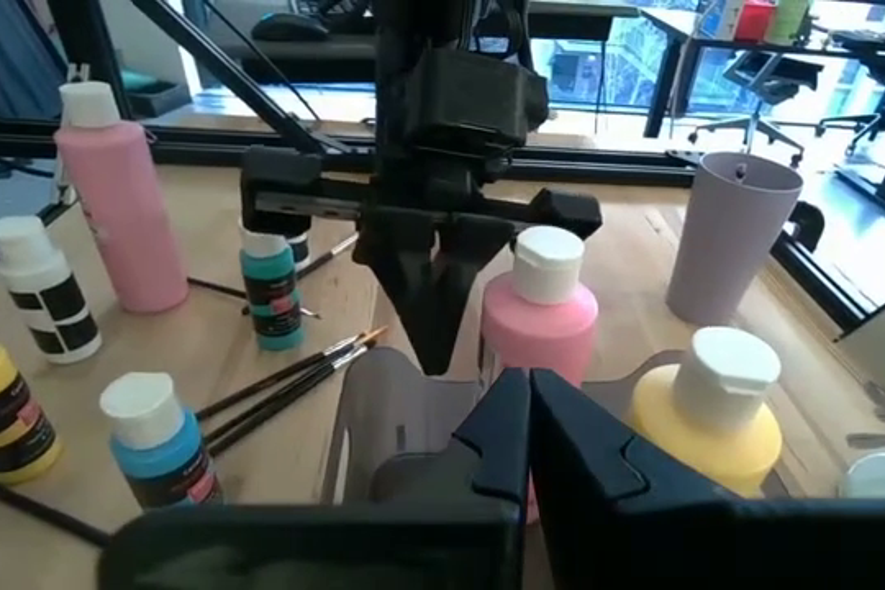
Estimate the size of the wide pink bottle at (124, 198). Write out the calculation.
Physical size ≈ 16.4 cm
Edge pixels: (79, 82), (168, 308)
Size in pixels = √((168 - 79)² + (308 - 82)²) = 243 px
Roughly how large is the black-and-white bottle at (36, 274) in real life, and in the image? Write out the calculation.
Physical size ≈ 10.2 cm
Edge pixels: (6, 217), (81, 359)
Size in pixels = √((81 - 6)² + (359 - 217)²) = 161 px
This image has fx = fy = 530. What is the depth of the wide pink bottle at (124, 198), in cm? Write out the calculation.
Distance from the camera = focal length · physical size / size in pixels = 530 · 16.4 / 243 = 35.8 cm
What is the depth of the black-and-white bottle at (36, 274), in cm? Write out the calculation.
Distance from the camera = focal length · physical size / size in pixels = 530 · 10.2 / 161 = 33.6 cm
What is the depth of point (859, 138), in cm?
355.7
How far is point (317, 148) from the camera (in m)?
0.64
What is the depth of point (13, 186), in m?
2.32
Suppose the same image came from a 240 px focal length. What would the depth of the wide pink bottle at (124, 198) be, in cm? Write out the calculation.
Distance from the camera = focal length · physical size / size in pixels = 240 · 16.4 / 243 = 16.2 cm
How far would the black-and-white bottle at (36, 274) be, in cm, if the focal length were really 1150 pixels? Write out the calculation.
Distance from the camera = focal length · physical size / size in pixels = 1150 · 10.2 / 161 = 72.9 cm
